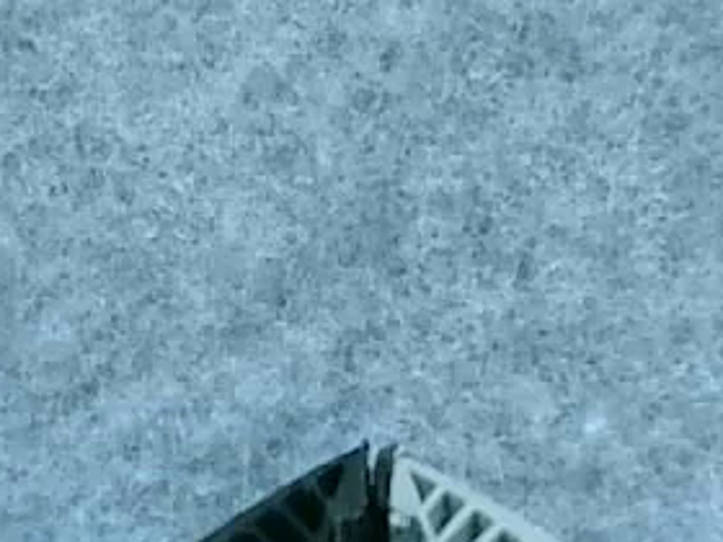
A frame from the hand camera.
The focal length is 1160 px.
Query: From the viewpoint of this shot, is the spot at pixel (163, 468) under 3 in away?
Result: No.
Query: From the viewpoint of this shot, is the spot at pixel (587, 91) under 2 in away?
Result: No.
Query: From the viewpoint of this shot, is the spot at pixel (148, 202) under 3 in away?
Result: No.
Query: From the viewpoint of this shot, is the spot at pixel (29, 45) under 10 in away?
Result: Yes.
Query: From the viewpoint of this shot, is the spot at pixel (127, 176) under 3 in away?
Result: No.
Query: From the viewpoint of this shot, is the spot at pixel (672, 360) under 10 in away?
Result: Yes.
